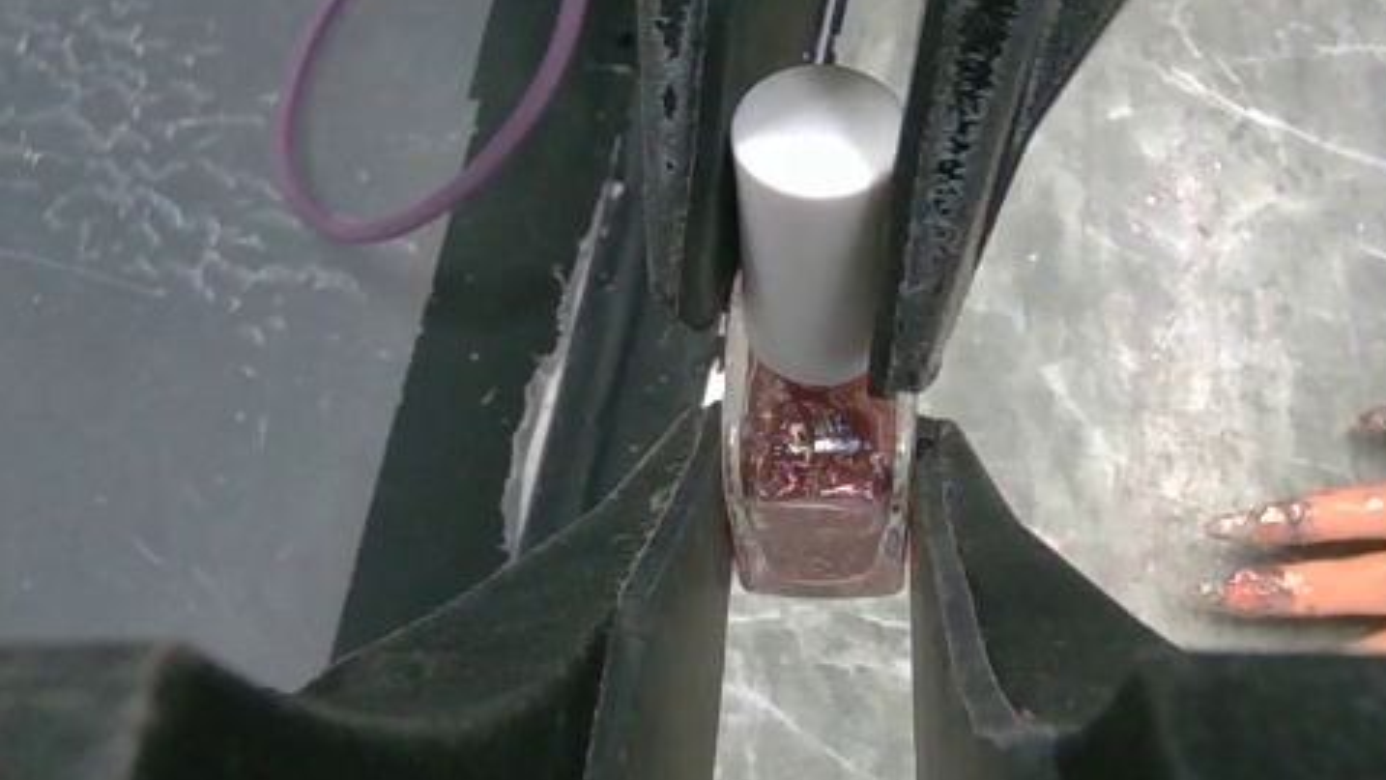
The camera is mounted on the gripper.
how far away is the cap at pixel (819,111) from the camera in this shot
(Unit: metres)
0.11 metres

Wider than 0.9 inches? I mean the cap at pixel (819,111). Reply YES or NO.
NO

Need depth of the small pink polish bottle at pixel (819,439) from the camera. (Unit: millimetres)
128 millimetres

